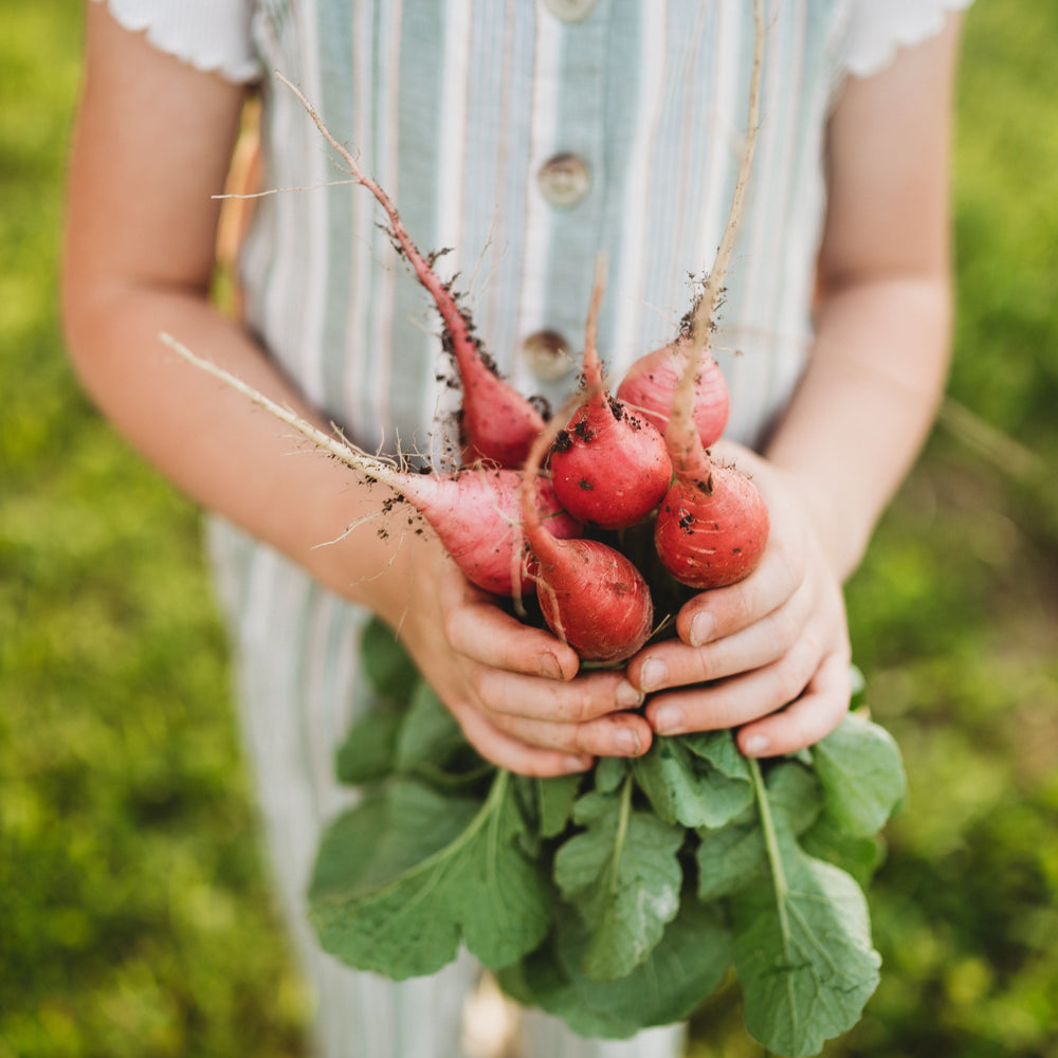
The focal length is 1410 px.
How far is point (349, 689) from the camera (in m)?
0.593
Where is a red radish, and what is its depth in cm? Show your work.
Pixel: (440, 499)
Edge pixels: (164, 341), (577, 534)
Size in pixels = sqrt((577 - 164)**2 + (534 - 341)**2) = 456 px
True size ~ 14.1 cm
Depth = focal length * true size / size in pixels = 1410 * 14.1 / 456 = 43.6 cm
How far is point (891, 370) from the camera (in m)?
0.545
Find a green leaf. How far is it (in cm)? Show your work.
Pixel: (427, 881)
Edge pixels: (309, 894), (542, 871)
Size in pixels = sqrt((542 - 309)**2 + (894 - 871)**2) = 234 px
True size ~ 8.5 cm
Depth = focal length * true size / size in pixels = 1410 * 8.5 / 234 = 51.2 cm
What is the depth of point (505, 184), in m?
0.477
